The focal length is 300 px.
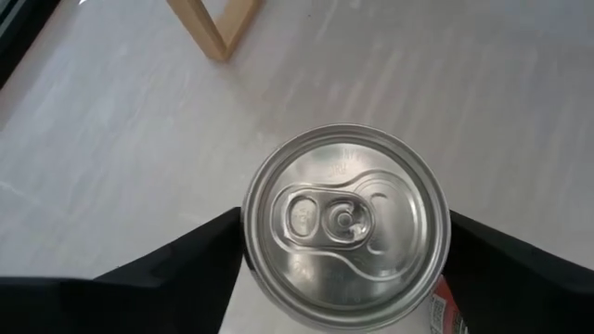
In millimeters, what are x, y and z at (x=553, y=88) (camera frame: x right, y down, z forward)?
(179, -57, 209)

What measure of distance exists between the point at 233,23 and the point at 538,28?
22.7 centimetres

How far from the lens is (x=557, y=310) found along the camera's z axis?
55mm

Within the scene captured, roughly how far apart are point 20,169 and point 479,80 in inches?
13.68

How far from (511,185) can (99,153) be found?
29.4 cm

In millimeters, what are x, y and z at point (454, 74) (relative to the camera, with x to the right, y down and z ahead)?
(112, -69, 215)

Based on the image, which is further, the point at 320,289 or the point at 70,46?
the point at 70,46

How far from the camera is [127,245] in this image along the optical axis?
0.21 meters

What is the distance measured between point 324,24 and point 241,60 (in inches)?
2.75

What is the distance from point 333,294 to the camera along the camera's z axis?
0.08 meters

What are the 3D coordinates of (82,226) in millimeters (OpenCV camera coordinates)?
(-156, 41, 214)

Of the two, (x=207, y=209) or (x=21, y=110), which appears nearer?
(x=207, y=209)

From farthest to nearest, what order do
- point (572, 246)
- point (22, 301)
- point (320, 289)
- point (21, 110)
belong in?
point (21, 110) → point (572, 246) → point (320, 289) → point (22, 301)

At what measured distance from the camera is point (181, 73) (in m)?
0.23

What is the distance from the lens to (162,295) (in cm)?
5.7

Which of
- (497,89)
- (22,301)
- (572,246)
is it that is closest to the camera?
(22,301)

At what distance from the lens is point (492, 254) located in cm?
7.0

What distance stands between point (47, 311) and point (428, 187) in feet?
0.28

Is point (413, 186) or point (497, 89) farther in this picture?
point (497, 89)

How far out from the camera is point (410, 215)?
0.276ft

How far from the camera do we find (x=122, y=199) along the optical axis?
21.5cm

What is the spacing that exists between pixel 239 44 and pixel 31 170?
0.609 feet

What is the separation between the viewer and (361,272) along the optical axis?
81 mm
